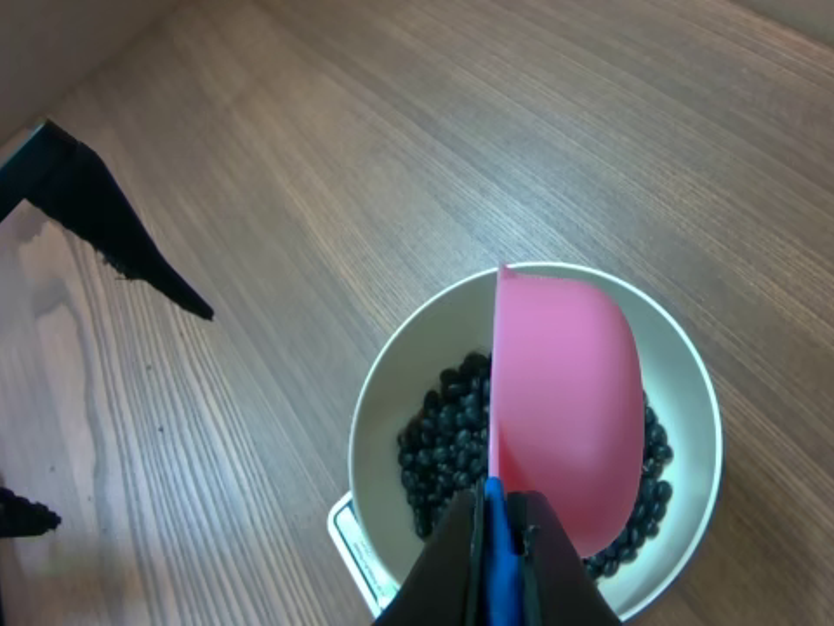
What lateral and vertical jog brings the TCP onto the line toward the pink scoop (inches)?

0.6 in to the right, then 0.3 in up

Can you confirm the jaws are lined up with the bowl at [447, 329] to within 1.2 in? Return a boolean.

false

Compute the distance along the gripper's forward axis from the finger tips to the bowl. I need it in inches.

7.9 in

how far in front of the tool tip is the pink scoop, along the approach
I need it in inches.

1.4 in

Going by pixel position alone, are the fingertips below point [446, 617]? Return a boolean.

false

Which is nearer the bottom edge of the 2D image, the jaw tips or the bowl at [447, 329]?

the jaw tips

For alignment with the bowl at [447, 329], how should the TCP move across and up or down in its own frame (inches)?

1.2 in to the left, then 2.5 in down

